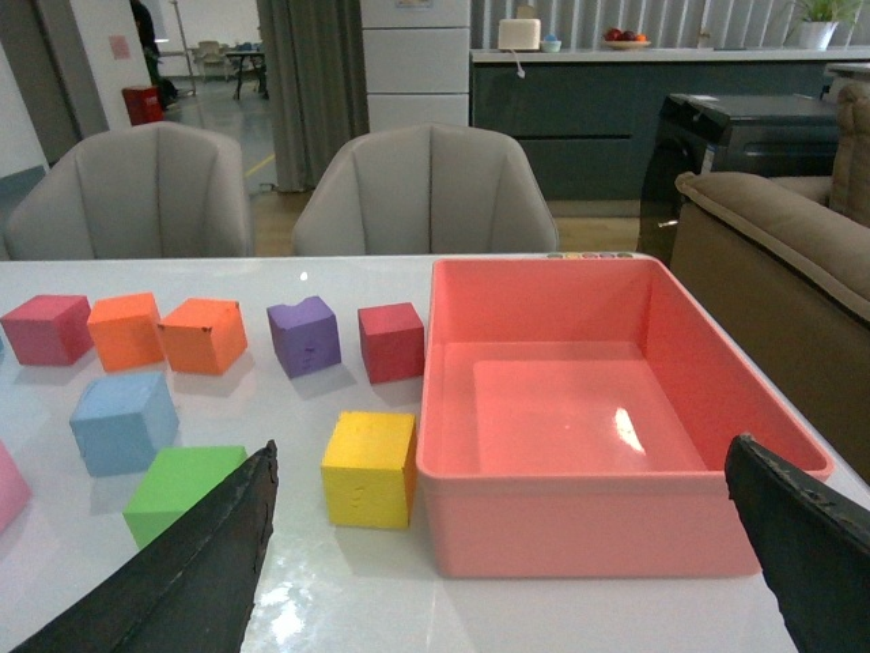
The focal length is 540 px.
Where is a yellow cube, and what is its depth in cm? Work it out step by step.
Position in the image: (370, 467)
Edges: (366, 527), (370, 413)
Apparent span = sqrt((370 - 366)^2 + (527 - 413)^2) = 114 px
Physical span: about 8.5 cm
Distance from the camera = focal length * physical span / apparent span = 540 * 8.5 / 114 = 40.3 cm
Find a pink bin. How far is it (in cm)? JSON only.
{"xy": [585, 517], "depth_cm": 32.8}
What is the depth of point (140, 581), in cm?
6.7
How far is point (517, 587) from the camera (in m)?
0.367
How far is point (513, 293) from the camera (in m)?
0.606
